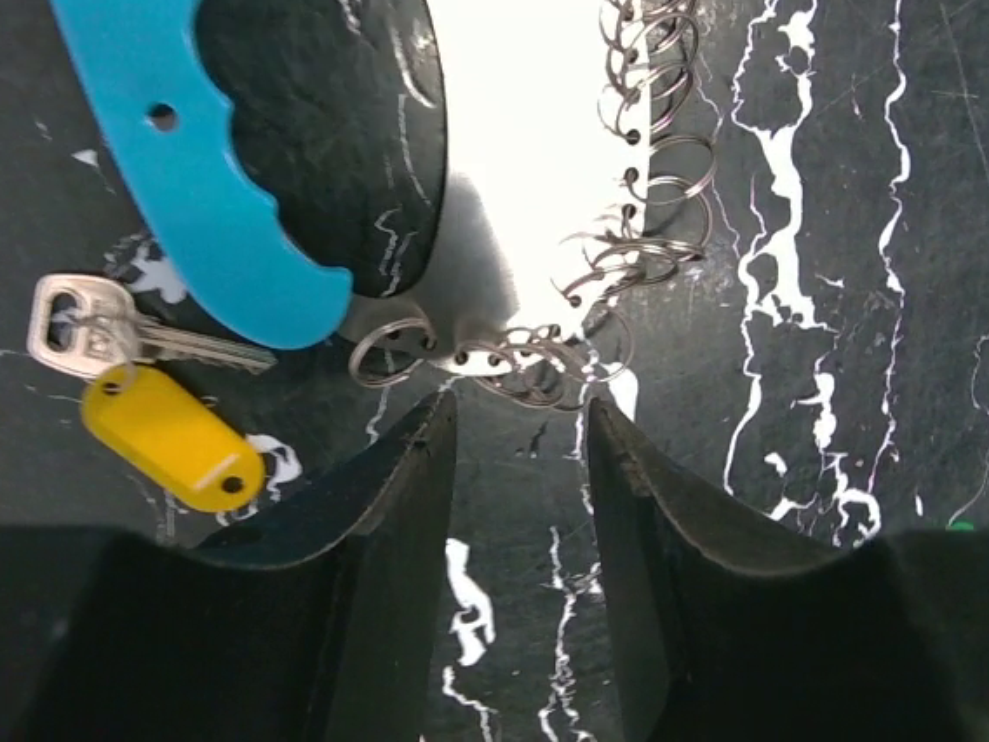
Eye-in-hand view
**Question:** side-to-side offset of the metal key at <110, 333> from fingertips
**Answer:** 97 mm left

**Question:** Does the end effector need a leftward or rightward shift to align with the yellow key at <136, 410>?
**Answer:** left

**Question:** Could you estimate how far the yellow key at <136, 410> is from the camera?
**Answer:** 165 mm

